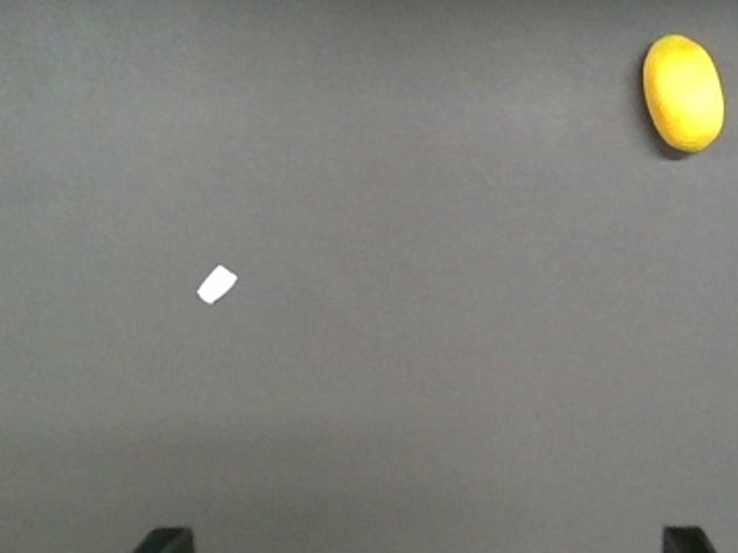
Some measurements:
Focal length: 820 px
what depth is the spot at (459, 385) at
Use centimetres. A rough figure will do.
Depth: 59cm.
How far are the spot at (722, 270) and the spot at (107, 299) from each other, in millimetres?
That's roughly 436mm.
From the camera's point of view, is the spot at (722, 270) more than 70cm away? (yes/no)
No.
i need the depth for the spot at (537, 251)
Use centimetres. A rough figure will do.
57cm or so.
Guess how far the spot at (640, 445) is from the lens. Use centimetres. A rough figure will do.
Estimated at 58cm.
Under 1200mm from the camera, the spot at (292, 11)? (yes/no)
Yes.
